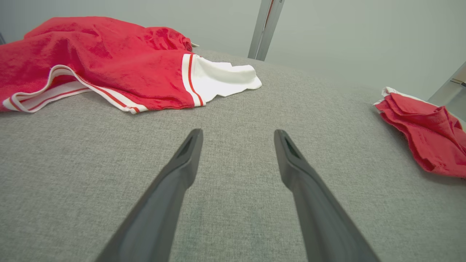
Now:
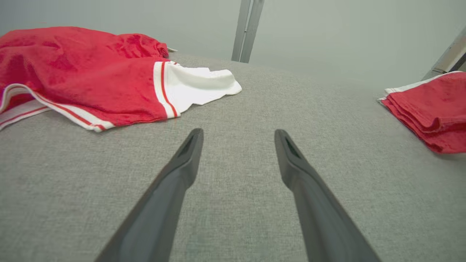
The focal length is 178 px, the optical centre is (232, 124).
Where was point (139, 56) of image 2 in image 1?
[166, 48]
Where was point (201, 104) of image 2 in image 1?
[224, 96]
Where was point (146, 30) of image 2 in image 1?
[167, 24]
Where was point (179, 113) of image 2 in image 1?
[204, 103]
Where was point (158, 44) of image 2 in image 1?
[183, 38]
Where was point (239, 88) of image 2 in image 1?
[259, 84]
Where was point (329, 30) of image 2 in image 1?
[347, 33]
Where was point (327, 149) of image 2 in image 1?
[343, 146]
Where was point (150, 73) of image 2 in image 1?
[179, 64]
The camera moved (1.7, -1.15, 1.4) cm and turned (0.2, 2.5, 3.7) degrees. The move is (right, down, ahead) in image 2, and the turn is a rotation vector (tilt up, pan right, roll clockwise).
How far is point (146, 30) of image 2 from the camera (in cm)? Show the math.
Match in image 1: (167, 24)
Lens distortion: small
Without the rotation = (167, 24) rotated by (-0.2, -2.5, -3.7) degrees = (152, 28)
Parallax in x = 152 - 146 = 6 px, too small to triangulate
Depth by eye ≈ 63.5 cm
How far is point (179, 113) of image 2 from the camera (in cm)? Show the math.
Match in image 1: (204, 103)
Lens distortion: small
Without the rotation = (204, 103) rotated by (-0.2, -2.5, -3.7) degrees = (195, 106)
Parallax in x = 195 - 179 = 16 px
Pixels from centre = 195 - 232 = -37 px
Depth = (focal length * move right - pixels from centre * move ahead) / parallax = (178 * 1.7 - (-37) * 1.4) / 16 = (302.6 - (-51.8)) / 16 = 354.4 / 16 = 22.1 cm
